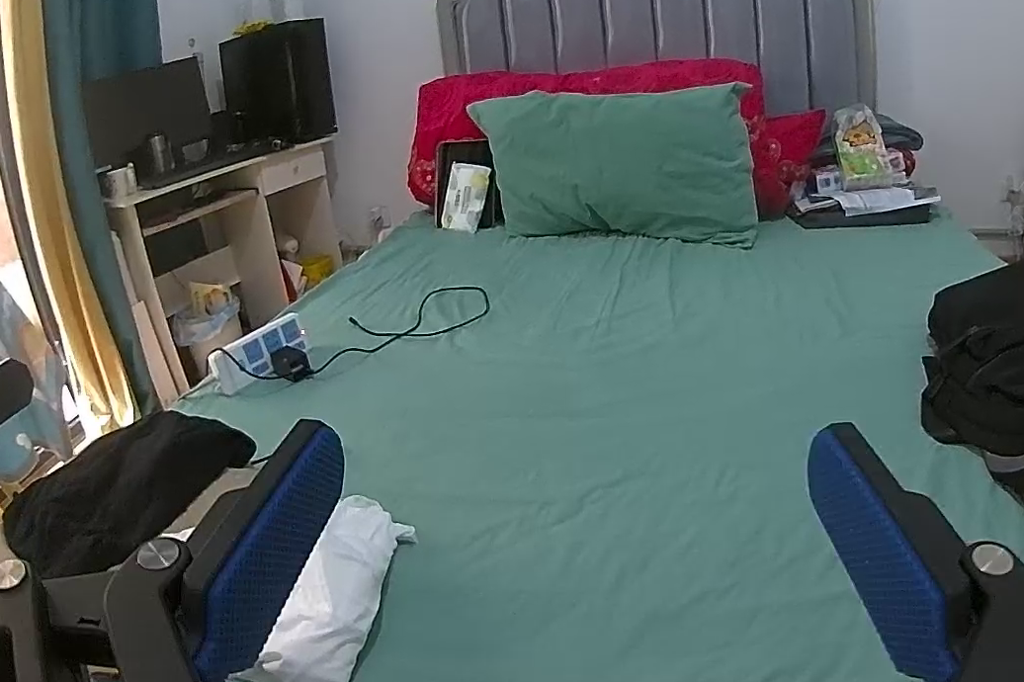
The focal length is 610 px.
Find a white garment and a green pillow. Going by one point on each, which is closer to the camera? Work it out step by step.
White garment: pixel (320, 631), depth ≈ 39.4 cm
Green pillow: pixel (578, 162), depth ≈ 142.7 cm
Compare the depths: 39.4 < 142.7
Answer: white garment
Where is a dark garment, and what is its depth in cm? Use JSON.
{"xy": [177, 462], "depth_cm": 55.0}
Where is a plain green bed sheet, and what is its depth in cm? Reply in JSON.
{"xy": [622, 676], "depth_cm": 39.9}
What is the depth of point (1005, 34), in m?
1.693
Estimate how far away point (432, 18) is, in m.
2.048
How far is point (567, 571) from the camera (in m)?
0.516
